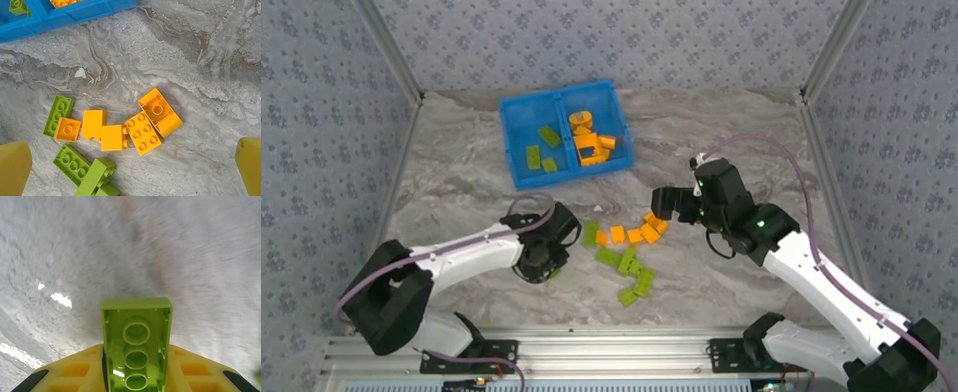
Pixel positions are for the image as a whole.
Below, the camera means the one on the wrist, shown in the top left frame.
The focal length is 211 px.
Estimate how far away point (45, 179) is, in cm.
31.3
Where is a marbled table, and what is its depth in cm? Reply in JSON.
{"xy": [227, 21], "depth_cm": 29.8}
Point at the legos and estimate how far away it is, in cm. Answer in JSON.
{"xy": [142, 132], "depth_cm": 26.9}
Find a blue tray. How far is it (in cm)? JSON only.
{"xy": [88, 11], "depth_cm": 33.3}
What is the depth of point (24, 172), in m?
0.089
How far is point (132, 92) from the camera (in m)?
0.311
